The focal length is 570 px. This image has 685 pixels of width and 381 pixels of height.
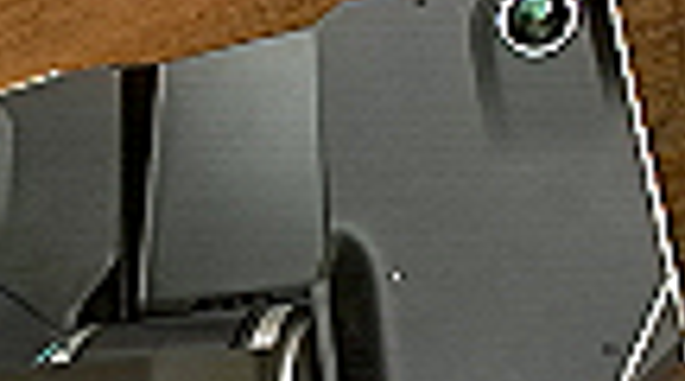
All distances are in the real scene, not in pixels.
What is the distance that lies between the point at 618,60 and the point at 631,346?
0.190m

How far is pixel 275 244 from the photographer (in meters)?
0.484

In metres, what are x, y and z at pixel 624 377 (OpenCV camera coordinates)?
(0.176, 0.117, 0.347)

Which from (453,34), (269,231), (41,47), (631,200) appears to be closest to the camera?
(631,200)

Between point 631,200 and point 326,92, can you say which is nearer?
point 631,200

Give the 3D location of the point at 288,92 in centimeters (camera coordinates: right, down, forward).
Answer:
(-4.5, -8.4, 49.0)

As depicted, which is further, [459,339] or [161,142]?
[161,142]

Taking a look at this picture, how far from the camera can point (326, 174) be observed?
1.432 ft

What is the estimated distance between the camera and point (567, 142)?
382 millimetres

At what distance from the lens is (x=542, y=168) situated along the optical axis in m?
0.385

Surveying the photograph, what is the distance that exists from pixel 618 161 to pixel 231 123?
0.315 metres

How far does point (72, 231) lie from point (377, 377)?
30.3 cm

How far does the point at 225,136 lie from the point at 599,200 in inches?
12.28

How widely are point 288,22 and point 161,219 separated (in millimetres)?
357

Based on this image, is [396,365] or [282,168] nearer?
[396,365]

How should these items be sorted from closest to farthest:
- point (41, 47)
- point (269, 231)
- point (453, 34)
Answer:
point (453, 34), point (269, 231), point (41, 47)

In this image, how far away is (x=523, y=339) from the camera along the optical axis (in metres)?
0.374

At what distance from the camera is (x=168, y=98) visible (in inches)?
21.11

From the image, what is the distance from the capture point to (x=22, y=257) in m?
0.533

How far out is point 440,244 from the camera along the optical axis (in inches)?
15.71

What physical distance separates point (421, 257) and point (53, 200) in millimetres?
342

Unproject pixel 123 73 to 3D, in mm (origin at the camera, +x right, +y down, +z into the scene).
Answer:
(-198, -107, 536)

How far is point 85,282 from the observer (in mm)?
505
